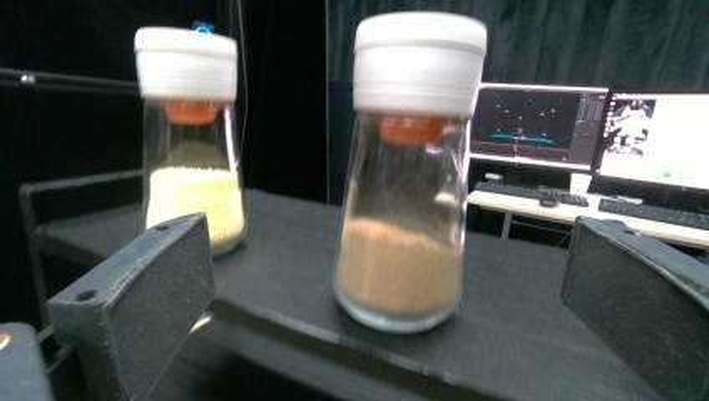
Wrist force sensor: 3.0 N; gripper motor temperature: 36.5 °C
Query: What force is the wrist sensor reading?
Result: 3.0 N
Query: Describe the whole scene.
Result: Two clear glass bottles with white caps stand on a dark shelf, one holding a pale yellow substance and the other a brown one. Dark gripper fingers show at both sides of the view. Behind them are dark curtains and a desk with two lit monitors and keyboards.
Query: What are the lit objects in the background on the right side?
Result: They are two computer monitors on a desk.
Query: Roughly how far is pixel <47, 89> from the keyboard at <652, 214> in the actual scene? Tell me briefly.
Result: They're about 6.7 feet apart.
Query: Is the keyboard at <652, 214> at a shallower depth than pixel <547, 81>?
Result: Yes
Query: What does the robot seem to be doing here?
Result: Reaching to grasp a bottle
